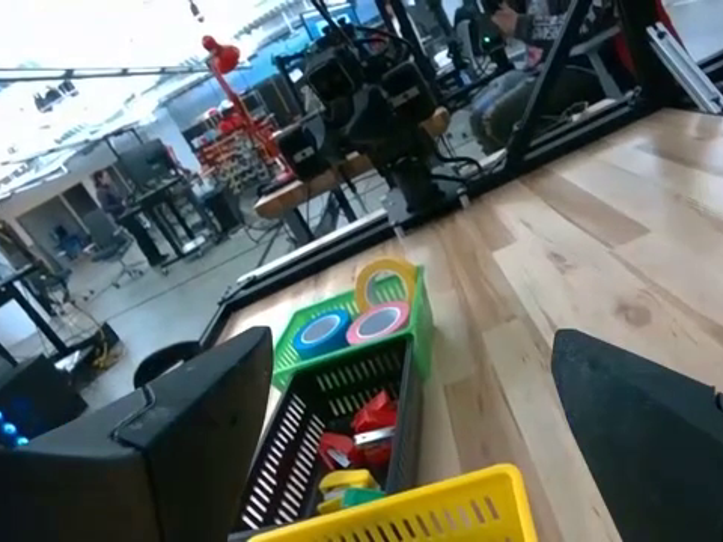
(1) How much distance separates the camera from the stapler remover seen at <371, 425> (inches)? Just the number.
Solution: 13.8
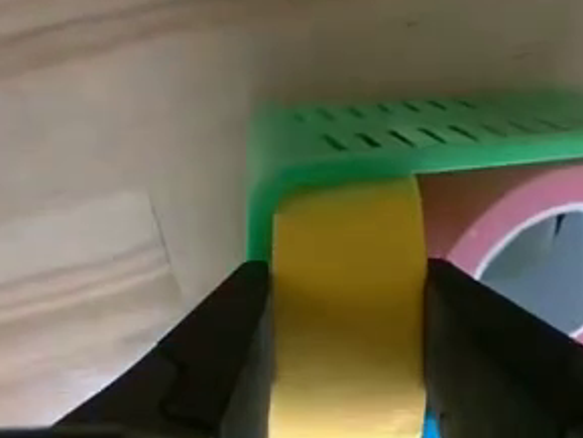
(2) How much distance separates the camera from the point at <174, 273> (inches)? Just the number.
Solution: 7.0
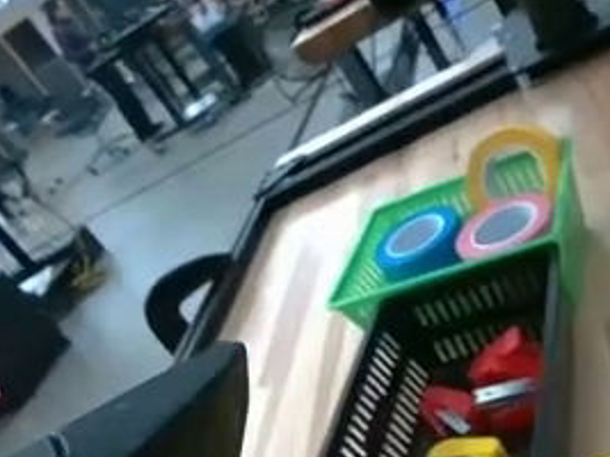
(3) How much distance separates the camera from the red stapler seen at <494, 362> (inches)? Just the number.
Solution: 14.3
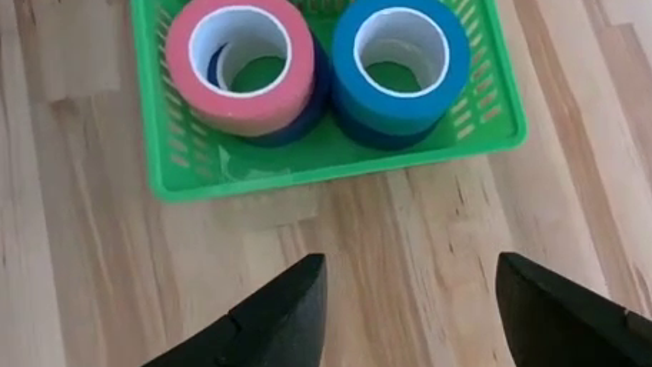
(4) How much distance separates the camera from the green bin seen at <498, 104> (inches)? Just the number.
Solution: 7.8
